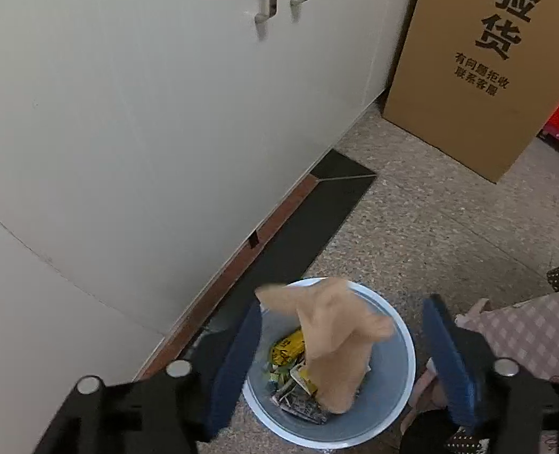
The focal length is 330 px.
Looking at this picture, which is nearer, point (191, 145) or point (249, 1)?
point (249, 1)

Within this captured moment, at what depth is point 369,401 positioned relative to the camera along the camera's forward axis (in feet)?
1.59

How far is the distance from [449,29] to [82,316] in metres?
0.92

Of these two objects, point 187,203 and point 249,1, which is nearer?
point 249,1

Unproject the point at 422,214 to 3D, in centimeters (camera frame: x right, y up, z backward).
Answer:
(37.6, 3.3, -80.5)

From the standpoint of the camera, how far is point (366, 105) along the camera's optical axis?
866mm

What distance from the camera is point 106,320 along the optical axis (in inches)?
16.31

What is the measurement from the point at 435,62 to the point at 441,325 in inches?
33.27

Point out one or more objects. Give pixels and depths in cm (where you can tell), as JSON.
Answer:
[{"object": "white cabinet", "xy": [124, 78], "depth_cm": 24.9}, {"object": "white round trash bin", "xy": [389, 415], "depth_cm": 36.6}, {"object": "tall cardboard box", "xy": [507, 46], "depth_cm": 53.5}, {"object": "crumpled tan cloth", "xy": [337, 344]}]

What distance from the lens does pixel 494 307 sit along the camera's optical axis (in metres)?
0.68

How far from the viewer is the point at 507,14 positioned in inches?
18.77

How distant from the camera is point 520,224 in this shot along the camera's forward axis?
779 millimetres

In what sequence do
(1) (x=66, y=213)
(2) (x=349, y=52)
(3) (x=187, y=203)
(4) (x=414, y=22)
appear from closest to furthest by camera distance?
(1) (x=66, y=213) → (3) (x=187, y=203) → (2) (x=349, y=52) → (4) (x=414, y=22)

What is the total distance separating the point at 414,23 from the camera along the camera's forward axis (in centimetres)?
65.6

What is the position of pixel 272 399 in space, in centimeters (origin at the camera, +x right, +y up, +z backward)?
(-2.3, -30.9, -53.3)

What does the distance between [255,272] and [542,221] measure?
2.868 ft

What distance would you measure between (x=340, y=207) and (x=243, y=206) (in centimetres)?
31.1

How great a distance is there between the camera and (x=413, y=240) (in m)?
0.77
